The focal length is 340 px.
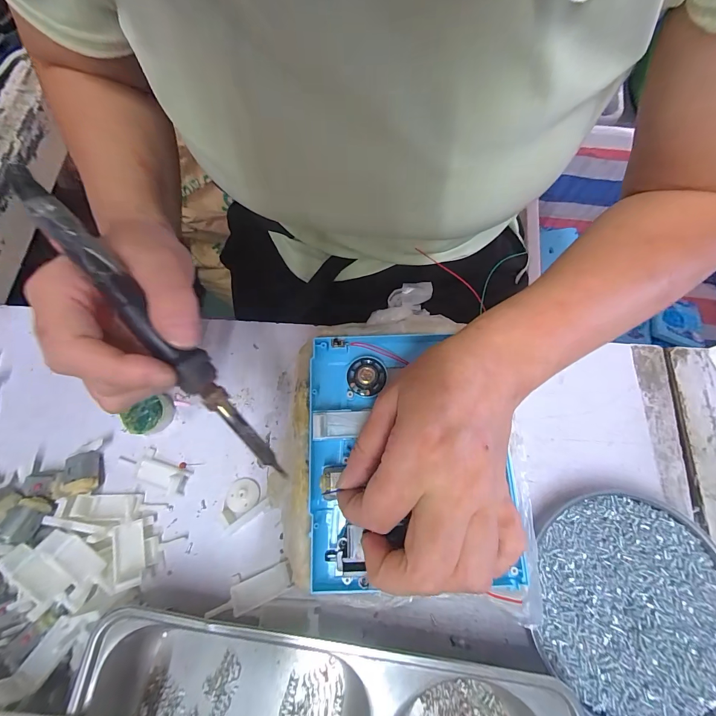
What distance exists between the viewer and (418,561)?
0.146 meters

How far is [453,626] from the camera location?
232 mm

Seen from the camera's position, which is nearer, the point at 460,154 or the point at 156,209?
the point at 460,154

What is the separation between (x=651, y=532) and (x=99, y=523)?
384 millimetres

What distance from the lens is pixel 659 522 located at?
0.230 meters

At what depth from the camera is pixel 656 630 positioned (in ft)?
0.709

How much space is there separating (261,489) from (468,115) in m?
0.273

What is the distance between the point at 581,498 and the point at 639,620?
0.254 ft

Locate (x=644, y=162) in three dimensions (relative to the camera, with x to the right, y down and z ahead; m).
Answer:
(0.187, -0.128, 0.216)

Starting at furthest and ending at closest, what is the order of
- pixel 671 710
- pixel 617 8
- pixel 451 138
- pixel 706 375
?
1. pixel 706 375
2. pixel 671 710
3. pixel 451 138
4. pixel 617 8

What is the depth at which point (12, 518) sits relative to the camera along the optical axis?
0.749ft

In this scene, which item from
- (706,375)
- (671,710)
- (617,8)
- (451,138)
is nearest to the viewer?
(617,8)

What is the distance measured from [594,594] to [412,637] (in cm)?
12.5

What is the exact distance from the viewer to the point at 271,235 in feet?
1.165

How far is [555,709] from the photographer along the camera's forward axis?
188 mm

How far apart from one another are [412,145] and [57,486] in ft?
1.087

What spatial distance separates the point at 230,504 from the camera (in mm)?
251

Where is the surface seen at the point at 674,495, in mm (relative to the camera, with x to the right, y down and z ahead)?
(241, 105, 253)

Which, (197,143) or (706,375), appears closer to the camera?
(197,143)

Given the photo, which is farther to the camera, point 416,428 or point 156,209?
point 156,209

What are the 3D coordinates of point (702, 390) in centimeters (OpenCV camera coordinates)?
(27.9, 2.6, 26.8)

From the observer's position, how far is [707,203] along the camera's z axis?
198 millimetres

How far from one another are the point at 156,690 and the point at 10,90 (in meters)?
0.571
